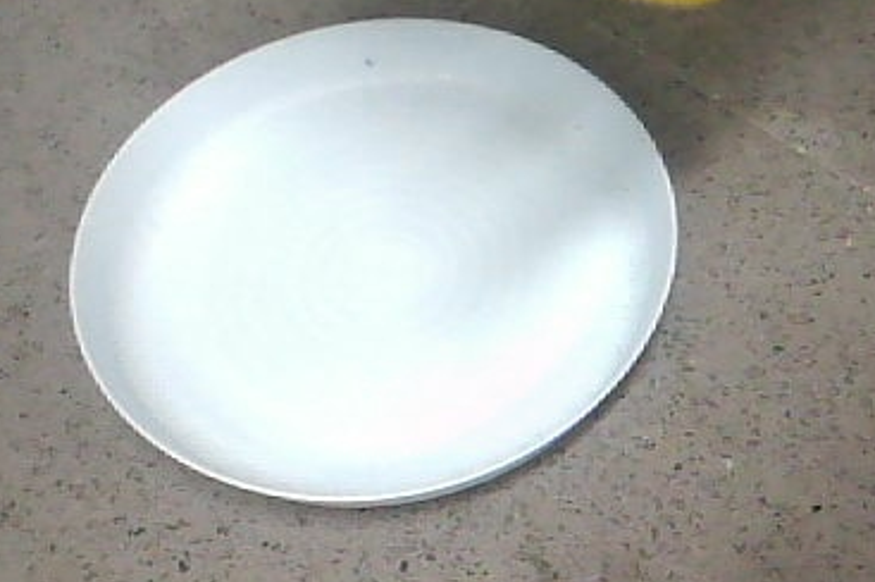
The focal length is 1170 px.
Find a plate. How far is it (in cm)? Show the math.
Position in the image: (375, 261)
Edges: (72, 262), (673, 262)
Span in pixels = 673 - 72 = 601 px
Actual span ≈ 18.2 cm
Distance = focal length * actual span / span in pixels = 1170 * 18.2 / 601 = 35.4 cm
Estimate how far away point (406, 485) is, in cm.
32.7
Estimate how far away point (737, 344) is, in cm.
35.1
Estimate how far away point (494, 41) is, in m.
0.393
